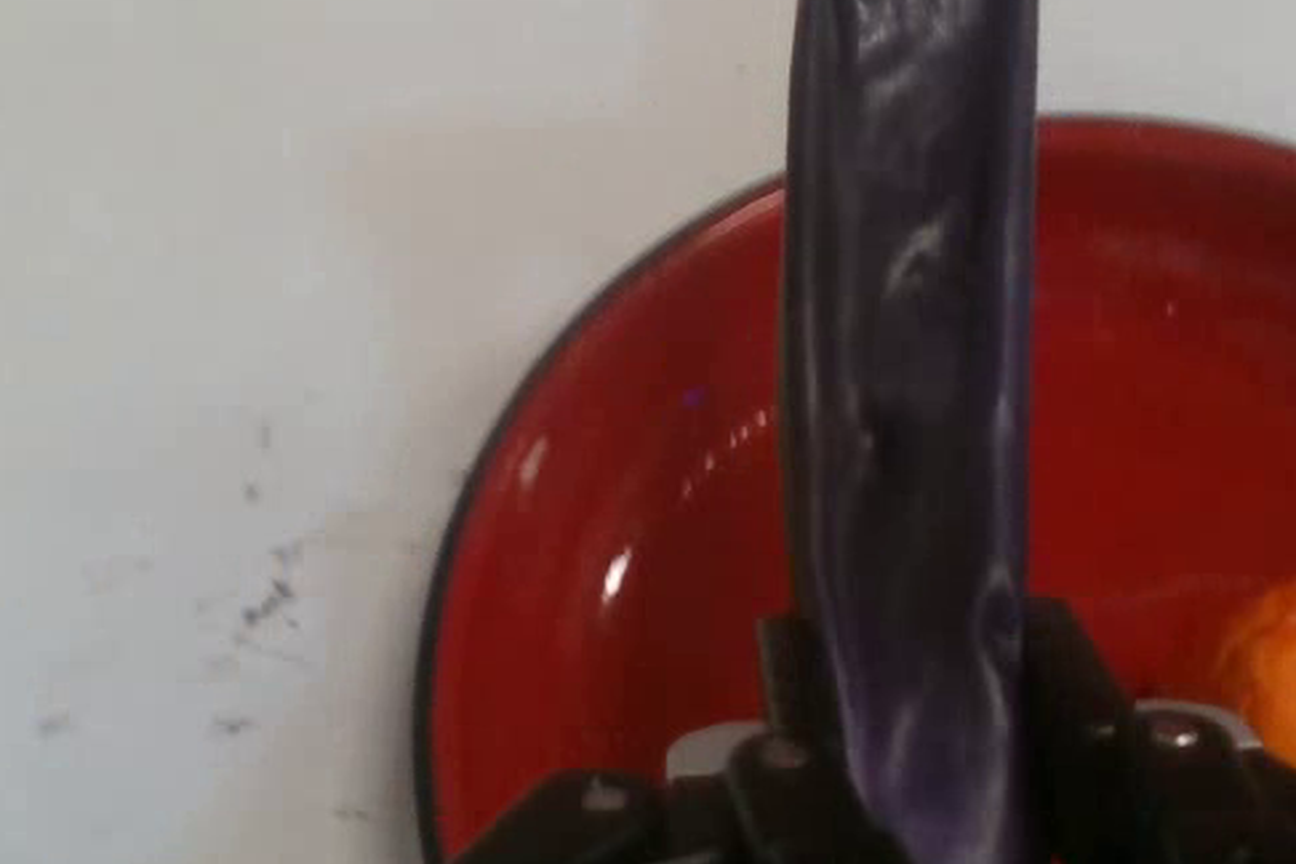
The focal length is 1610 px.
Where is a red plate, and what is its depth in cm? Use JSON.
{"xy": [1254, 313], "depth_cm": 34.2}
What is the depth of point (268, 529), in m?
0.345
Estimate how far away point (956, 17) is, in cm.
18.7
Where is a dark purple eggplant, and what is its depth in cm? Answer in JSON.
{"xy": [918, 12], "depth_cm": 18.7}
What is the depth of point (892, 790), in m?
0.174
